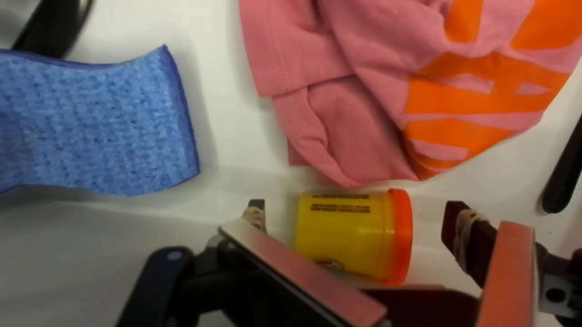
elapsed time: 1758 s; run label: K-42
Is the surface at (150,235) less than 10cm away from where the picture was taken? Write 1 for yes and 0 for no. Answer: 0
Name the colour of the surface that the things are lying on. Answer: White
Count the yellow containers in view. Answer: One
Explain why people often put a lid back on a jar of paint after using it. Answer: The lid keeps air out so that the paint doesn't dry up.
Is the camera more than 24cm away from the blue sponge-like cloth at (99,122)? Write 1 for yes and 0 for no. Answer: 0
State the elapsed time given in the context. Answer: 1758 s
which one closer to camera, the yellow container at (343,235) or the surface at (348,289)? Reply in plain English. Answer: Comparing the yellow container at (343,235) and the surface at (348,289), the smaller distance from the camera belongs to the surface at (348,289).
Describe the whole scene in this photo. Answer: A gripper's two dark fingers with reddish pads reach toward a yellow container with an orange lid. A pink cloth with an orange pattern and a blue textured cloth lie nearby on a white surface. Parts of dark objects show at the left and right edges.
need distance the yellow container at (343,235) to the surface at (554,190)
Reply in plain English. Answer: The vector from the yellow container at (343,235) to the surface at (554,190) has a length of 13.9cm.
